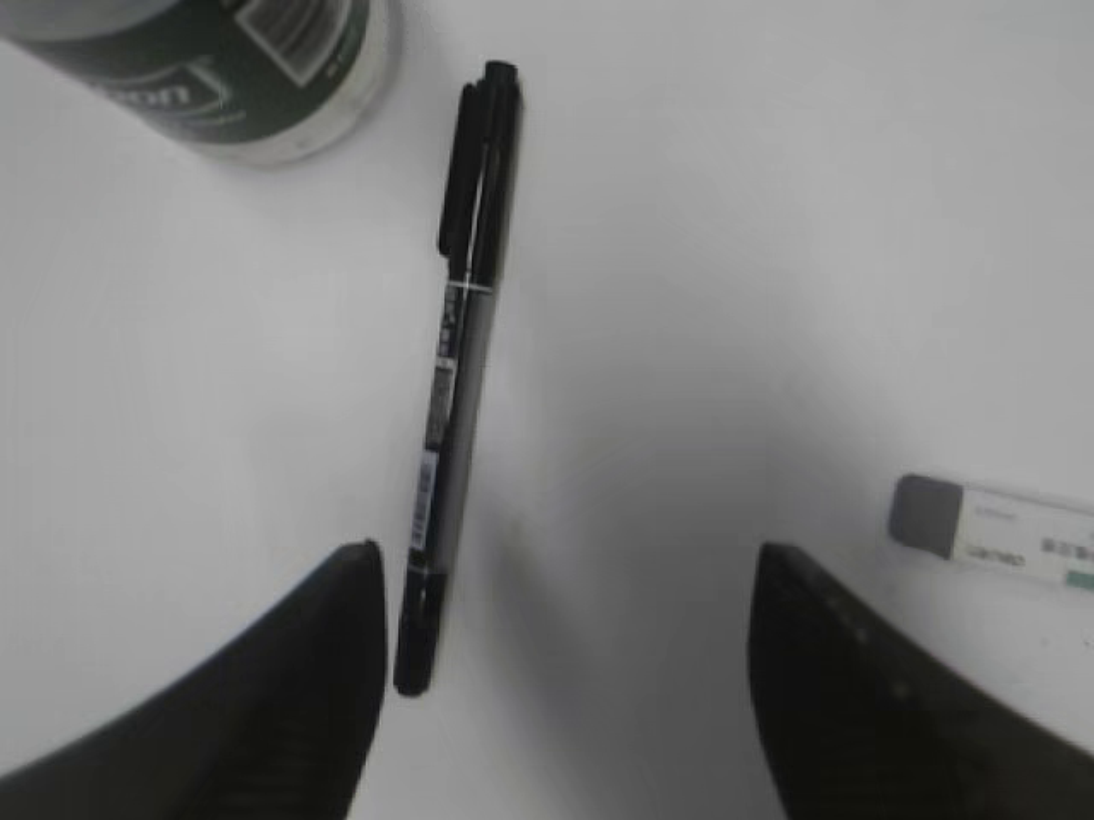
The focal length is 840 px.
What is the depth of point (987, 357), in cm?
18.8
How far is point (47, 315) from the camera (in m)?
0.19
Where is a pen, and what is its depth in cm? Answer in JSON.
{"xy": [453, 368], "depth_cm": 18.2}
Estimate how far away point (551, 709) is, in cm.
19.1
